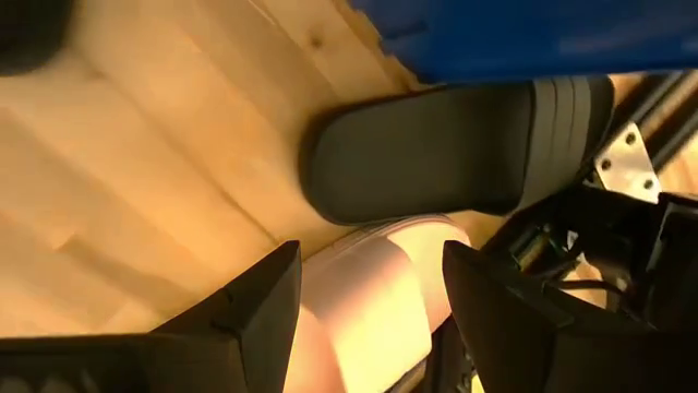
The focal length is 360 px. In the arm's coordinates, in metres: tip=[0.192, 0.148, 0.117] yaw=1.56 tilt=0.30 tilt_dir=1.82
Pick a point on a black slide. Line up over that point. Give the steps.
Black slide: pixel (478, 147)
Spot straight below the gripper: (309, 172)
Error right in the image ≈ 0.117 m
Error up in the image ≈ 0.010 m
Image right, in the arm's axes = (cos(yaw), sin(yaw)) = (cos(1.56), sin(1.56)) = (0.011, 1.000)
Image up, in the arm's axes = (-sin(yaw), cos(yaw)) = (-1.000, 0.011)
Move = error right × image right + error up × image up = 0.117 × (0.011, 1.000) + 0.010 × (-1.000, 0.011) = (-0.009, 0.117) m
Goal = tip + move = (0.192, 0.148) + (-0.009, 0.117) = (0.183, 0.265) m
Length of the move = √((-0.009)² + 0.117²) = 0.117 m
Lined up to begin with (within 0.02 m)? 0.117 ≥ 0.02, so no
